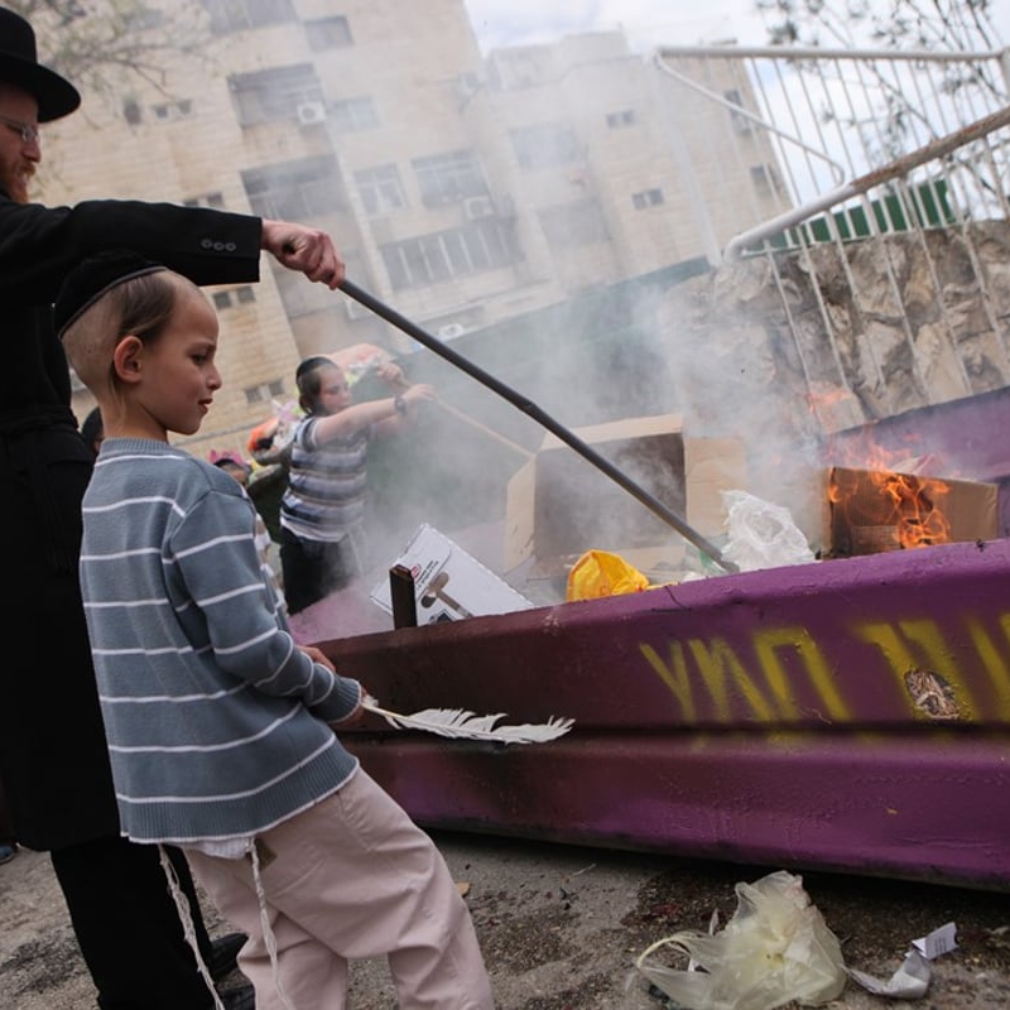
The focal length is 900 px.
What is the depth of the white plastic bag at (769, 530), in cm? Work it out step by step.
Edges: (723, 552), (814, 552)
Physical size ≈ 24.6 cm
Apparent size = 814 − 723 = 91 px
Distance = focal length × physical size / apparent size = 900 × 24.6 / 91 = 243.3 cm
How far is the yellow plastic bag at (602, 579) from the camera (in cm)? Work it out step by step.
Edges: (565, 595), (650, 582)
Physical size ≈ 23.9 cm
Apparent size = √((650 − 565)² + (595 − 582)²) = 86 px
Distance = focal length × physical size / apparent size = 900 × 23.9 / 86 = 250.1 cm
